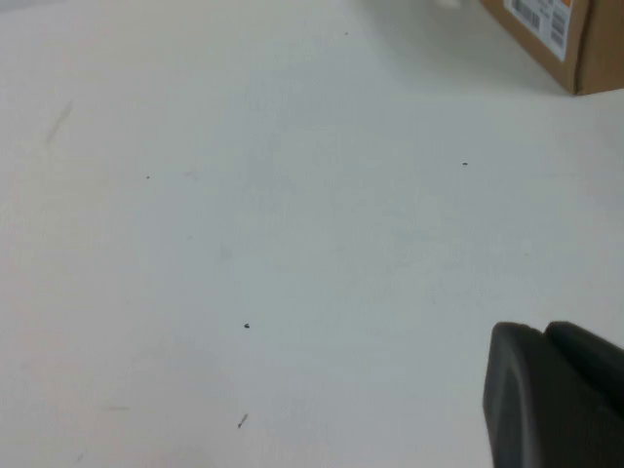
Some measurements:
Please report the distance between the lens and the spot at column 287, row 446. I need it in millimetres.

about 222 mm

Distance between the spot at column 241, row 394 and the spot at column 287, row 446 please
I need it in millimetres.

about 30 mm

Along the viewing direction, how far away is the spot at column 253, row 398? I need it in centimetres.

about 23.7 cm

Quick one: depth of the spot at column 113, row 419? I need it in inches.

about 9.3 in

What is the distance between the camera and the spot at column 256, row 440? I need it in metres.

about 0.224 m

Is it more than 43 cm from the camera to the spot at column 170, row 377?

no

